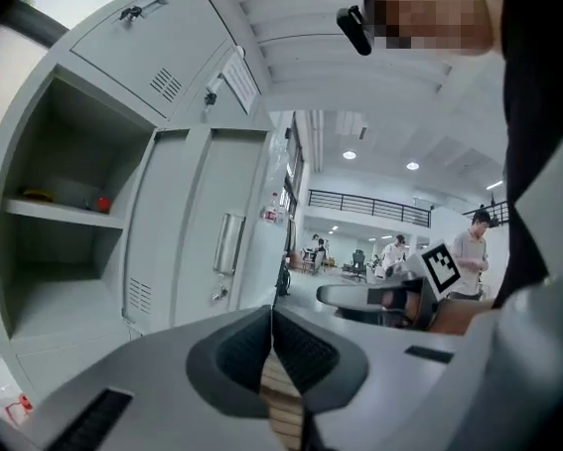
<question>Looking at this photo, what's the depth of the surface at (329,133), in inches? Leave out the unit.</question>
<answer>178.2</answer>
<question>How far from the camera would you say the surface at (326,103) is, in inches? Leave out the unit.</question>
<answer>50.4</answer>
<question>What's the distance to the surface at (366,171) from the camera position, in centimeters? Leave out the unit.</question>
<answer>566.6</answer>
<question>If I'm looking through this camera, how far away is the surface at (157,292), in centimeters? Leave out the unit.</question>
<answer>20.0</answer>
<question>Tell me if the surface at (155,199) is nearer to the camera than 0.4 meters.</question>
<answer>yes</answer>
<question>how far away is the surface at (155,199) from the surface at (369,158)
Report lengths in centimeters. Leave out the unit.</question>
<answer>640.9</answer>
